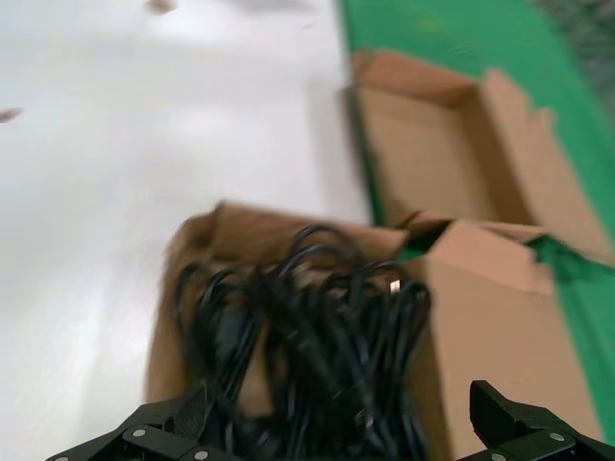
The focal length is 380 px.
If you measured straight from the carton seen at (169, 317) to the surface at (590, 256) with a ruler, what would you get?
About 49.3 centimetres

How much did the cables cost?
Can't tell from the photo.

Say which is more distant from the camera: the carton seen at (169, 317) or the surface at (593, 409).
The surface at (593, 409)

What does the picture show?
A blurry view from above a black gripper shows a cardboard box full of black cables and another open cardboard box, on a white and green surface.

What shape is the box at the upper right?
It is rectangular and shallow, with an open top.

